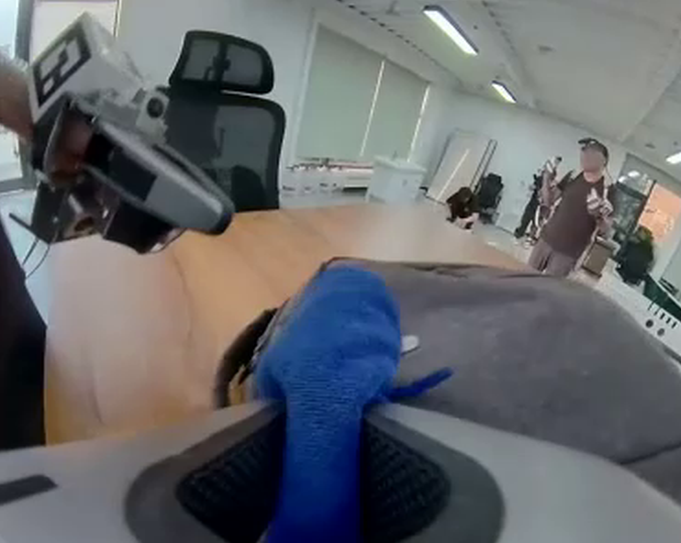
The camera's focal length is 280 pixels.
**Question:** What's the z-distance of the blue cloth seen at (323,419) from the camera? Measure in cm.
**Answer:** Roughly 8.9cm.

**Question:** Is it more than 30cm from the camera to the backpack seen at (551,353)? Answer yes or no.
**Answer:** no

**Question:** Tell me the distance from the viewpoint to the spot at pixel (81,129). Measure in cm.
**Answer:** That's 12.2cm.

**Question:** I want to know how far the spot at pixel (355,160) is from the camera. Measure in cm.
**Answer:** About 512.1cm from the camera.

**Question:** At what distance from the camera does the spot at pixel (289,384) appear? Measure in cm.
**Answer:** Somewhere near 9.8cm.

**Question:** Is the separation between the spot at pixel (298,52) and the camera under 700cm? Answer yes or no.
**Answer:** yes

